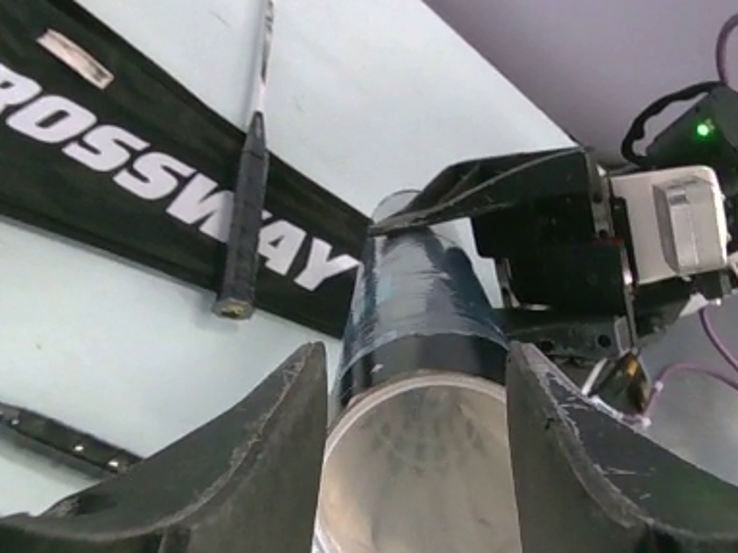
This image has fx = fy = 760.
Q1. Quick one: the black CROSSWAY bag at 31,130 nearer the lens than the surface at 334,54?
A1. Yes

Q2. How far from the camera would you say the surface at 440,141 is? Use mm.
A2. 776 mm

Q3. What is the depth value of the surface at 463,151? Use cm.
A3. 78.4 cm

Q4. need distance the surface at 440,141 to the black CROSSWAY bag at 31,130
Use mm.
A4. 380 mm

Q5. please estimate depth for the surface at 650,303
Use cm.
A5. 56.4 cm

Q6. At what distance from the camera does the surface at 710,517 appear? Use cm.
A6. 6.6 cm

